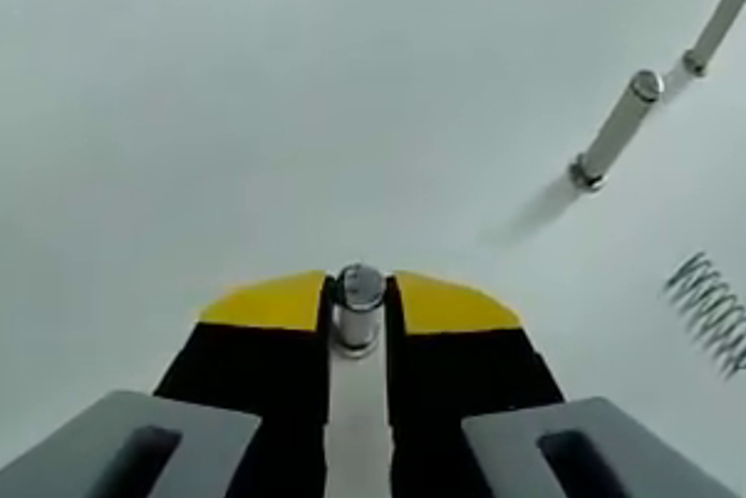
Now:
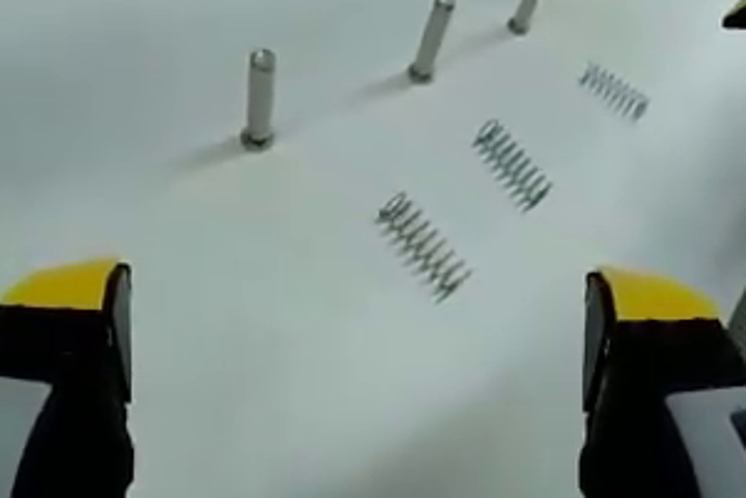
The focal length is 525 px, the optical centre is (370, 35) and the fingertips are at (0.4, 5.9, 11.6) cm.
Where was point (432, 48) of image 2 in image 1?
[616, 143]
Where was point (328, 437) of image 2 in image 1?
out of view
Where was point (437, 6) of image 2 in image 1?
[632, 94]
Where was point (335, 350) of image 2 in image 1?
out of view
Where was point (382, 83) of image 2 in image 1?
[541, 197]
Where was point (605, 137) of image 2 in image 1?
out of view
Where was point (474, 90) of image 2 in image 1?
[659, 186]
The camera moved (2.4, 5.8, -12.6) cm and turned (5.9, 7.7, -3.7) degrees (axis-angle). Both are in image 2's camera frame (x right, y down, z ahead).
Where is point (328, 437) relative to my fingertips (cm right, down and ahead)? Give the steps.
Match in image 1: out of view, so can't triangulate
Depth by eye ≈ 15.5 cm
Right of the camera ≈ -1.6 cm
Down from the camera ≈ 15.1 cm
Offset = (right, down, depth) − fingertips = (-1.6, 15.1, 15.5) − (0.4, 5.9, 11.6) = (-2.0, 9.2, 3.9) cm
Between the fingers? no
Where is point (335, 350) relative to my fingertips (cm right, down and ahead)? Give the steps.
Match in image 1: out of view, so can't triangulate
Depth by eye ≈ 18.5 cm
Right of the camera ≈ -1.4 cm
Down from the camera ≈ 12.7 cm
Offset = (right, down, depth) − fingertips = (-1.4, 12.7, 18.5) − (0.4, 5.9, 11.6) = (-1.8, 6.8, 6.9) cm
Between the fingers? no
